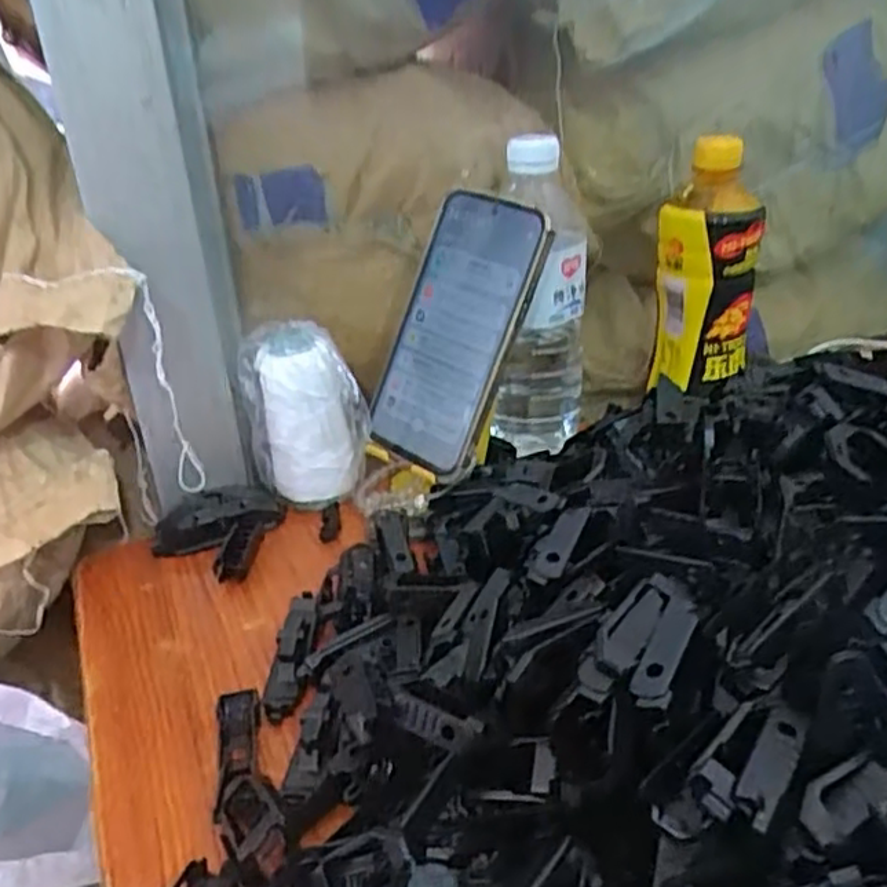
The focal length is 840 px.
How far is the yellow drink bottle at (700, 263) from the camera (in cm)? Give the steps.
Edge pixels: (716, 134), (701, 386)
Real size parallel to the image plane ~ 17.6 cm
Size in the image = sqrt((716 - 701)**2 + (386 - 134)**2) = 252 px
Distance from the camera = focal length * real size / size in the image = 840 * 17.6 / 252 = 58.7 cm
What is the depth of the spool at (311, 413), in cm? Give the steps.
Edge pixels: (287, 321), (322, 507)
Real size parallel to the image plane ~ 12.1 cm
Size in the image = sqrt((322 - 287)**2 + (507 - 321)**2) = 189 px
Distance from the camera = focal length * real size / size in the image = 840 * 12.1 / 189 = 53.8 cm
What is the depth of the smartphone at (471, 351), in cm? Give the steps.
Edge pixels: (507, 199), (413, 464)
Real size parallel to the image plane ~ 17.1 cm
Size in the image = sqrt((507 - 413)**2 + (464 - 199)**2) = 281 px
Distance from the camera = focal length * real size / size in the image = 840 * 17.1 / 281 = 51.1 cm
